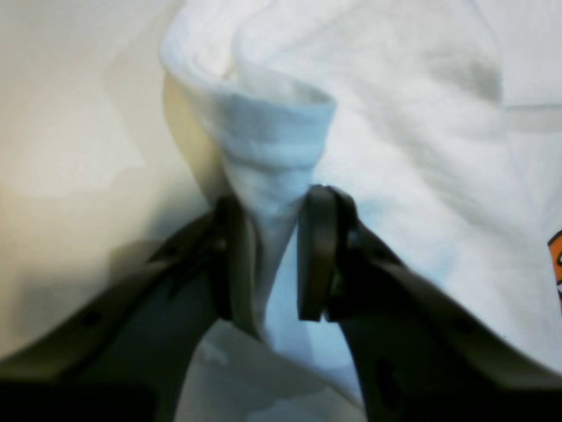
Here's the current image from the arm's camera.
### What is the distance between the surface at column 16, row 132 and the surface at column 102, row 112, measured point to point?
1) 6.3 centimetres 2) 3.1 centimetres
2

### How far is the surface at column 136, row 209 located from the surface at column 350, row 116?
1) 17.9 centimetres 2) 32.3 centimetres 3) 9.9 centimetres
3

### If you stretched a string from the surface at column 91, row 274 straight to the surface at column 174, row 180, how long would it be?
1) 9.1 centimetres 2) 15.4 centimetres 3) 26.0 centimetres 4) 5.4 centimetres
4

